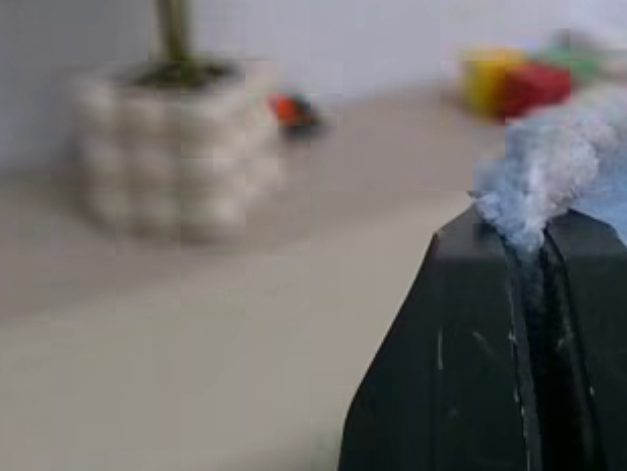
Which is the more distant of the spot at pixel (171, 175) and the spot at pixel (593, 268)? Answer in a sentence. -> The spot at pixel (171, 175) is further away.
How far away does the spot at pixel (601, 238) sit from the point where this was shot? (Unit: inches) Tell me briefly. -> Around 3.1 inches.
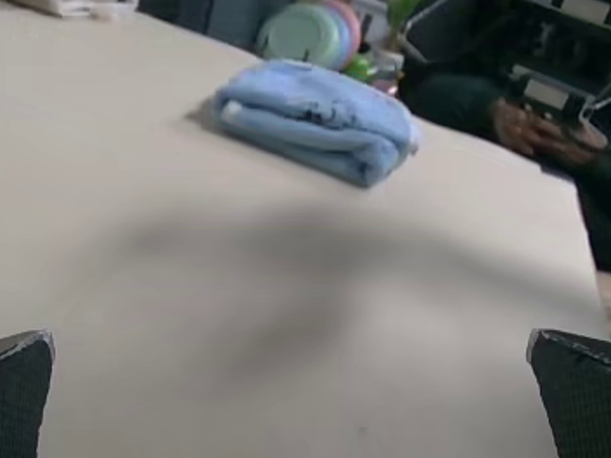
Which is the more distant of the spot at pixel (367, 109) and the spot at pixel (575, 424)? Answer in a sentence. -> The spot at pixel (367, 109) is further away.
How far away does the spot at pixel (587, 280) sit from the point where this was shot? (Unit: inches) Tell me briefly. -> Around 19.1 inches.
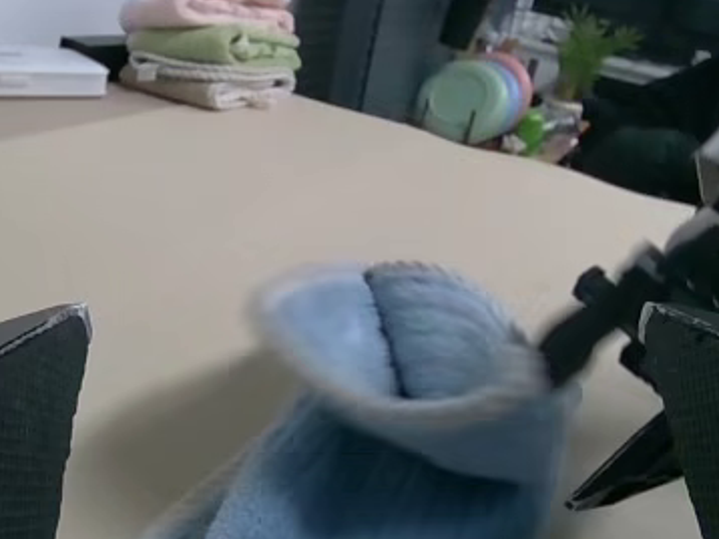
Which is the more distant of the spot at pixel (223, 101) and the spot at pixel (691, 338)? Answer in a sentence. -> The spot at pixel (223, 101) is further away.
How far away does the spot at pixel (81, 81) sit from the point where this was shot? (Unit: inches) Tell me briefly. -> Around 28.2 inches.
